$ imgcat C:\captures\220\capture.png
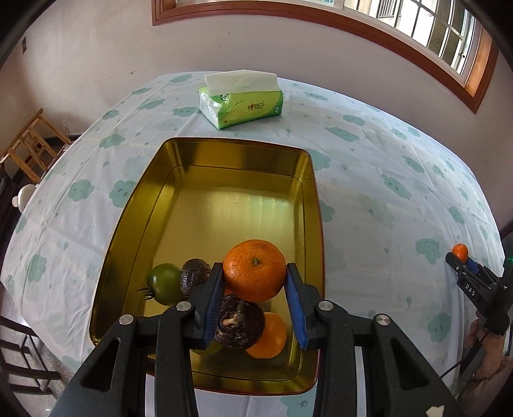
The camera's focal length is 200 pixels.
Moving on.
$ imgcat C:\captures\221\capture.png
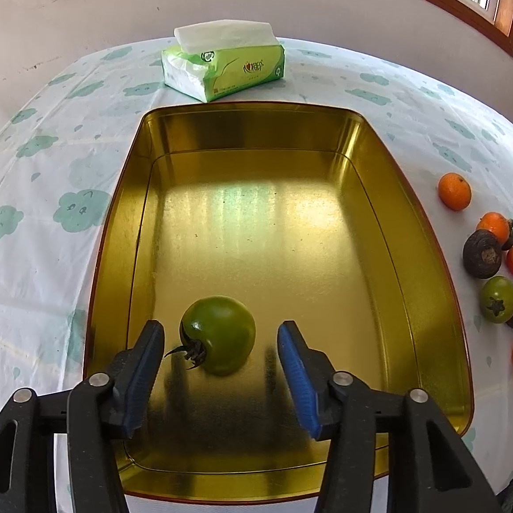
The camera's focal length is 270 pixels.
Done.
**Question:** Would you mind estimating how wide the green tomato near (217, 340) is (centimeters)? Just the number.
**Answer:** 3.6

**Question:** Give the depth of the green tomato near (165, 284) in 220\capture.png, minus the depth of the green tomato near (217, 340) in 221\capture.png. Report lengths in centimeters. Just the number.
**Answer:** 2.5

